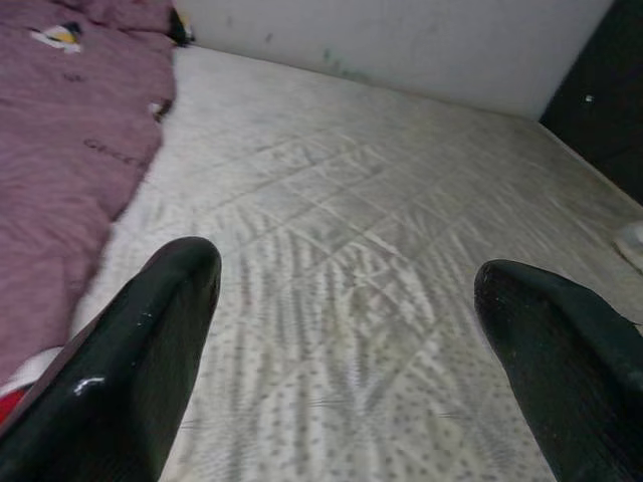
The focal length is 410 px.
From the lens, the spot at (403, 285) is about 621 mm away.
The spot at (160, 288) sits 73 mm from the camera.
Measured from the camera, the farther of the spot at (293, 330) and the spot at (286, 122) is the spot at (286, 122).
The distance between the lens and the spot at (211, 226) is 609 mm.
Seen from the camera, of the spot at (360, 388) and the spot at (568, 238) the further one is the spot at (568, 238).
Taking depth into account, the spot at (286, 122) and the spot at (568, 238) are 685 mm apart.
